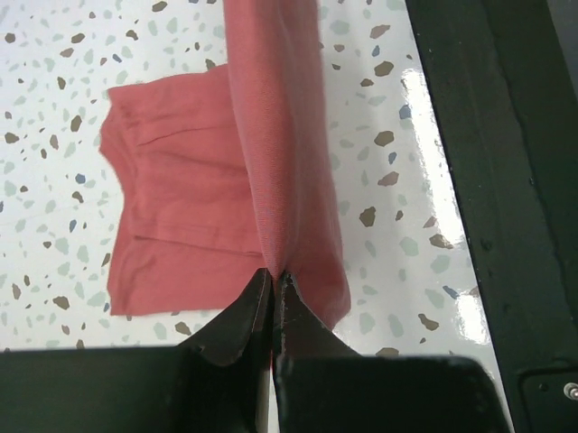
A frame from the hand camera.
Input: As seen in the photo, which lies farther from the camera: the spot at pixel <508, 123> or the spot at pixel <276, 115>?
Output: the spot at pixel <508, 123>
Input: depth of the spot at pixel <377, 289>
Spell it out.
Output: thirty-three centimetres
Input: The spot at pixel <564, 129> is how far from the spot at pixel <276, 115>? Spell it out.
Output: twenty-eight centimetres
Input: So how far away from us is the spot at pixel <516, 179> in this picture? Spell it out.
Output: thirty-one centimetres
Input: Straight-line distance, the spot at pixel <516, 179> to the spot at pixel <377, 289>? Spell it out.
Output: sixteen centimetres
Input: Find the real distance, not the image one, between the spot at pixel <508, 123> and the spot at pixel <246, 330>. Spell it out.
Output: thirty-two centimetres
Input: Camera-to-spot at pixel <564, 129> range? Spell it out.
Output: thirty centimetres
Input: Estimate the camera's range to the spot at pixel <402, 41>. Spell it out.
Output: thirty-four centimetres
